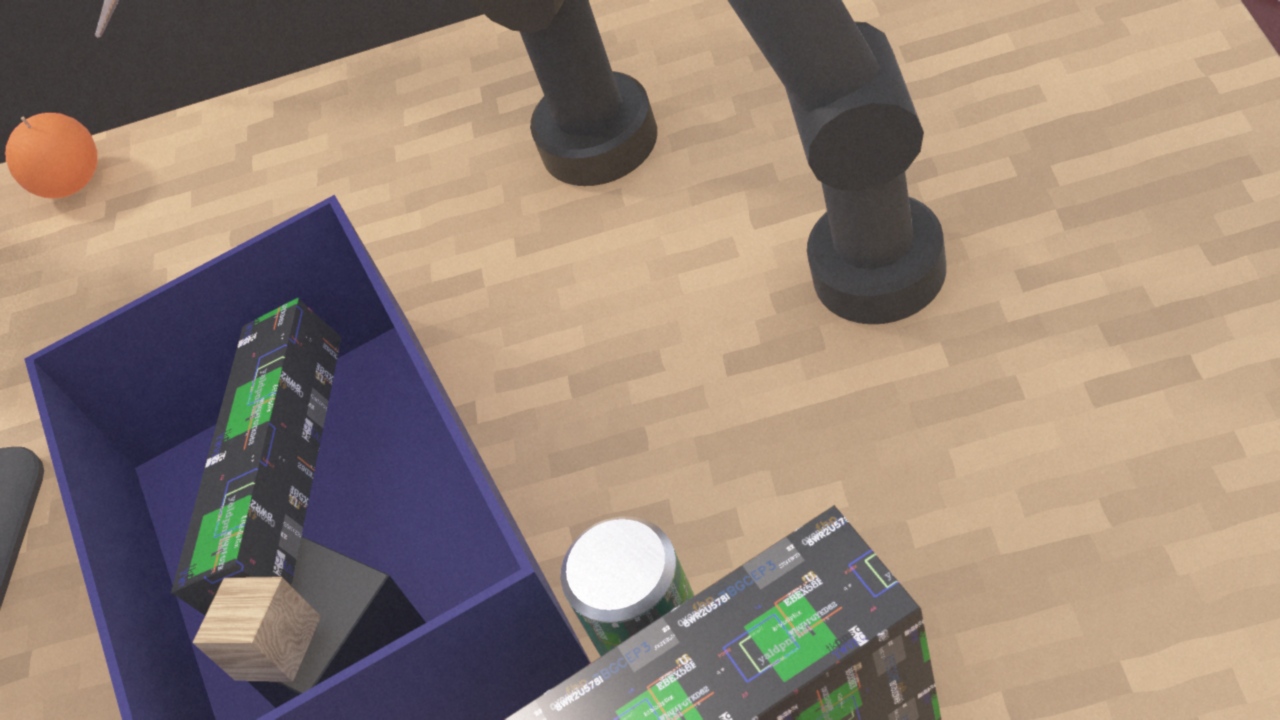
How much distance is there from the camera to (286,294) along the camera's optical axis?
892 millimetres

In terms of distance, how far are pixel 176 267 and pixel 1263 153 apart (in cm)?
72.0

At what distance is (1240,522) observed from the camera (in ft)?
2.43

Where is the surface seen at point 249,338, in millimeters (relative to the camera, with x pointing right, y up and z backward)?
(-227, 12, -853)

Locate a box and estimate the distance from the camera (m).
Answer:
(261,455), 0.768 m

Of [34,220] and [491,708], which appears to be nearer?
[491,708]

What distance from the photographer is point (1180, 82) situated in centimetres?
92.2

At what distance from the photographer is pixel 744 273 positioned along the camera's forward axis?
2.994 feet

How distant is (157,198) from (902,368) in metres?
0.58

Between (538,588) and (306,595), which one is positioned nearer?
(538,588)

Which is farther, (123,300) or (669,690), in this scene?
(123,300)

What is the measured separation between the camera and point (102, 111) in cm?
140.3

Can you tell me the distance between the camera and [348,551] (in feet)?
2.80

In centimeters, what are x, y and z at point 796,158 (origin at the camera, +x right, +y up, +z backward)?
(10.2, 13.2, -96.0)

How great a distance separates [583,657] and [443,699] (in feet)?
0.25

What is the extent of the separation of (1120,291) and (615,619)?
37.9 cm

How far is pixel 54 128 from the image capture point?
1.08 meters

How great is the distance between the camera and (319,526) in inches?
34.25
